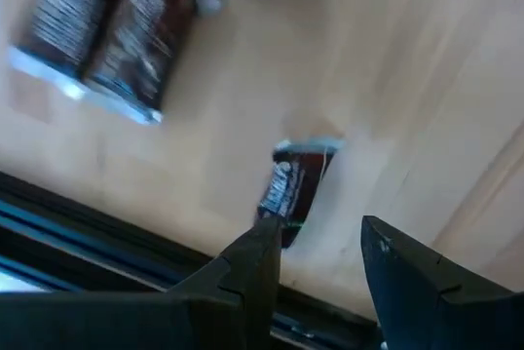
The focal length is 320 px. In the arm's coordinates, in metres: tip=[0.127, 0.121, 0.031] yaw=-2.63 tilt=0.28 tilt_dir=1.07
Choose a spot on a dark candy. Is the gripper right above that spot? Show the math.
Dark candy: pixel (293, 184)
Spot straight below the gripper: (341, 167)
Offset right in the picture ≈ -0.020 m
Offset up in the picture ≈ -0.003 m
Picture right, in the arm's axes = (cos(yaw), sin(yaw)) = (cos(-2.63), sin(-2.63)) = (-0.872, -0.490)
Picture up, in the arm's axes = (-sin(yaw), cos(yaw)) = (0.490, -0.872)
Move = offset right · picture right + offset up · picture up = -0.020 · (-0.872, -0.490) + (-0.003) · (0.490, -0.872) = (0.016, 0.012) m
Goal = tip + move = (0.127, 0.121) + (0.016, 0.012) = (0.143, 0.133) m
Distance to move = √(0.016² + 0.012²) = 0.02000 m
Lined up (within 0.02 m)? 0.02000 ≥ 0.02, so no
